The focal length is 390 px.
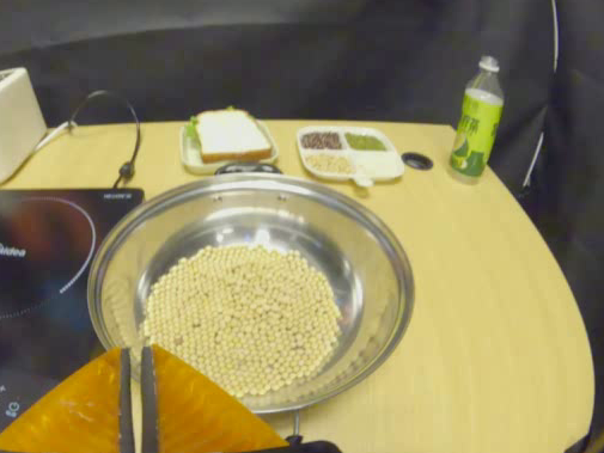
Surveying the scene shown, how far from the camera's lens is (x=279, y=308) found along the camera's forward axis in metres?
0.349

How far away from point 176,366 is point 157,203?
0.263 metres

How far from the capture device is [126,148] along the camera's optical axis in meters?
0.592

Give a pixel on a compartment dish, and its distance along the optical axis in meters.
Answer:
(347,153), 0.606 meters

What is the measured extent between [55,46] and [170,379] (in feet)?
2.715

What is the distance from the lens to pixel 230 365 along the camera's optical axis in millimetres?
297

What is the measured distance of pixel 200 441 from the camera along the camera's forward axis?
0.087m

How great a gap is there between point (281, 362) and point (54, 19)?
81.5 cm

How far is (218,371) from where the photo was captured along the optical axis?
290 mm

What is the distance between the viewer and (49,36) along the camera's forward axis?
0.586 meters

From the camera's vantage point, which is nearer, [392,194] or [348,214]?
[348,214]

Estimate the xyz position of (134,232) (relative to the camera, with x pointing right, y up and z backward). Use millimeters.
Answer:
(-155, -7, -334)

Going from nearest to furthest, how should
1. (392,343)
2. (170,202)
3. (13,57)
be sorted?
(392,343) → (170,202) → (13,57)

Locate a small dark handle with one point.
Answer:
(248, 167)

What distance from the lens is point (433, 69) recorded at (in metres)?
0.813

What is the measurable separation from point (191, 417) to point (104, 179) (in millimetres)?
517

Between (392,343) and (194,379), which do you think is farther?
(392,343)

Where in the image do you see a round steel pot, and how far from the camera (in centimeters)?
[270, 242], 40.3 centimeters

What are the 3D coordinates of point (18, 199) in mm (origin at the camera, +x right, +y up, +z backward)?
(-337, 36, -371)

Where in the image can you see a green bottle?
(477, 118)

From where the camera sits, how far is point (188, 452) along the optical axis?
0.082 metres
